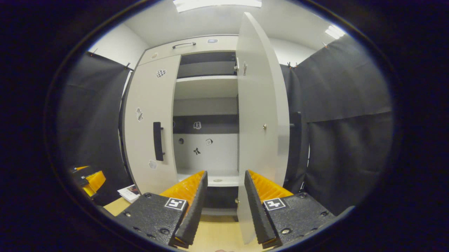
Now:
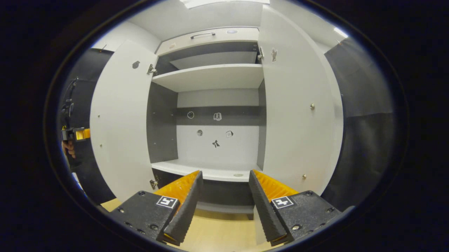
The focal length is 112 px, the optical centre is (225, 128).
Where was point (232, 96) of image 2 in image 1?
[211, 105]
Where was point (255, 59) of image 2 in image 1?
[233, 69]
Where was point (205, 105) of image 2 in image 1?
[185, 114]
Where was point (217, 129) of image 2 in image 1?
[198, 137]
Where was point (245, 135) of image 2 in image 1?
[223, 143]
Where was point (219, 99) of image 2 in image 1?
[198, 109]
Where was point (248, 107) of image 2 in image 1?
[226, 116]
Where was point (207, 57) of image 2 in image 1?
[188, 68]
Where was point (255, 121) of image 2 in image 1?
[233, 129]
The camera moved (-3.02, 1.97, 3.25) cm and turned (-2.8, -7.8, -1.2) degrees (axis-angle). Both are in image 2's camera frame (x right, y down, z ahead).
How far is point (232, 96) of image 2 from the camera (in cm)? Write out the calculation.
Same point in image 1: (211, 105)
Lens distortion: too large to triangulate
Depth by eye ≈ 59.8 cm
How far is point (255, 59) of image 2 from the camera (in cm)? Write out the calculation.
Same point in image 1: (233, 69)
Lens distortion: too large to triangulate
Depth by eye ≈ 46.1 cm
